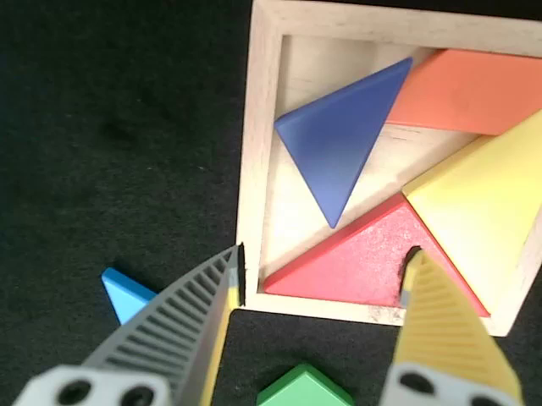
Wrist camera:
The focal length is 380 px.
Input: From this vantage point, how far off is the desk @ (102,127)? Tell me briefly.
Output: 14.5 centimeters or so.
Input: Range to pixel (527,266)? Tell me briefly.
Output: That's 15.1 centimeters.
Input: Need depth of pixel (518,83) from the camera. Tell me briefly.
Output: Close to 12.3 centimeters.
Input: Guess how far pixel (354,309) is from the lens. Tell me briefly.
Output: Pixel (354,309) sits about 16.6 centimeters away.
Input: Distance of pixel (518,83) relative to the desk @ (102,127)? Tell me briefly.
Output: Estimated: 14.4 centimeters.
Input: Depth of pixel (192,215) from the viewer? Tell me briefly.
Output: Approximately 15.9 centimeters.
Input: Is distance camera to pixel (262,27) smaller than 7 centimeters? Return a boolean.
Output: False
